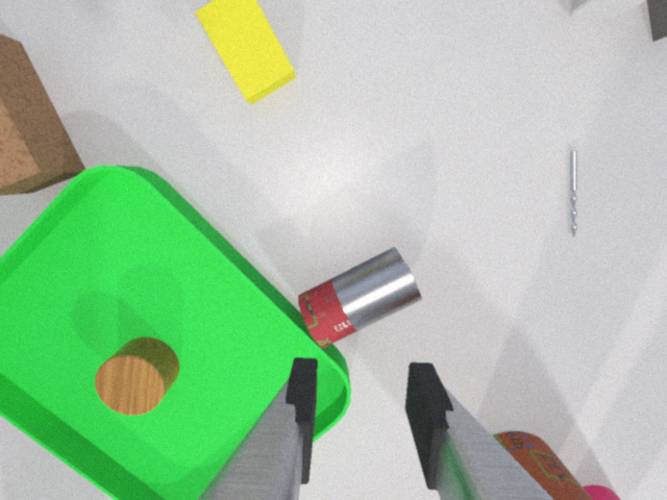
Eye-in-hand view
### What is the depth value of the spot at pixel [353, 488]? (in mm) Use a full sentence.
In camera coordinates, the spot at pixel [353, 488] has a depth of 246 millimeters.

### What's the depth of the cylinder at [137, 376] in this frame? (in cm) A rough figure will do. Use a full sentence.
The z-distance from the camera to the cylinder at [137, 376] is 19 centimeters.

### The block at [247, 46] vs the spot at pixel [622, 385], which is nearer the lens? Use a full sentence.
Between the block at [247, 46] and the spot at pixel [622, 385], the one more in the foreground is the block at [247, 46].

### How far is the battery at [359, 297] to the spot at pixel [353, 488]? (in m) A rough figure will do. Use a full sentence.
The Euclidean distance from the battery at [359, 297] to the spot at pixel [353, 488] measures 0.16 meters.

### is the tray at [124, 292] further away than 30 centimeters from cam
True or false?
False.

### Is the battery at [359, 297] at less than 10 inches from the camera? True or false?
True.

